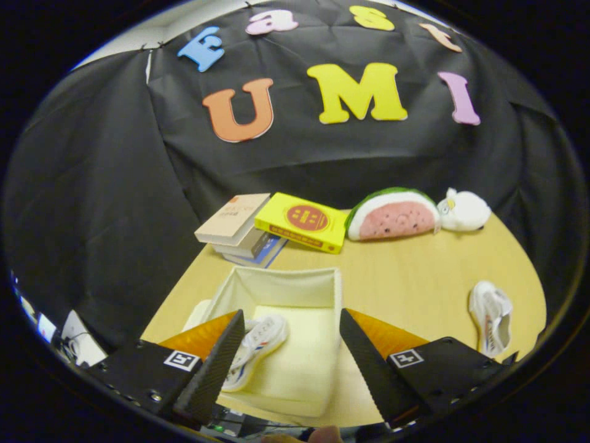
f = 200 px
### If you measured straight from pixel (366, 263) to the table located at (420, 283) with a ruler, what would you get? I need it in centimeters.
Roughly 16.6 centimeters.

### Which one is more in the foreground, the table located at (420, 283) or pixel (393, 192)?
The table located at (420, 283).

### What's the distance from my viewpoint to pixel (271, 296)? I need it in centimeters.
Roughly 37.4 centimeters.

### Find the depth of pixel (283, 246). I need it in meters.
Roughly 0.632 meters.

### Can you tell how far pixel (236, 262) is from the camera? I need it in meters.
Roughly 0.604 meters.

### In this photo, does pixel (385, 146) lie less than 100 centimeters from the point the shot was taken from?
Yes.

